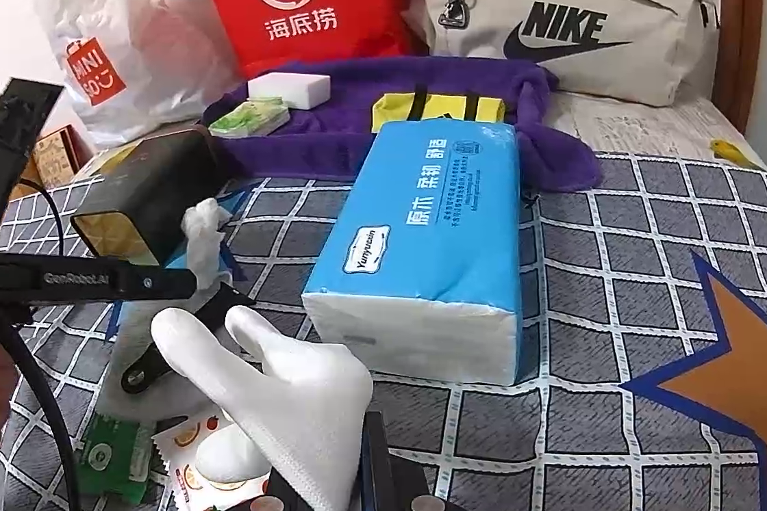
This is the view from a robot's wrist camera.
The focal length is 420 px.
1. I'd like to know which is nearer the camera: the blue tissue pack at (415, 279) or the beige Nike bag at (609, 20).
The blue tissue pack
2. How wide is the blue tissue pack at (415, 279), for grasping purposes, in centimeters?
8.3 centimeters
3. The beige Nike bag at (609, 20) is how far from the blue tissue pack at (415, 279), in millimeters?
406 millimeters
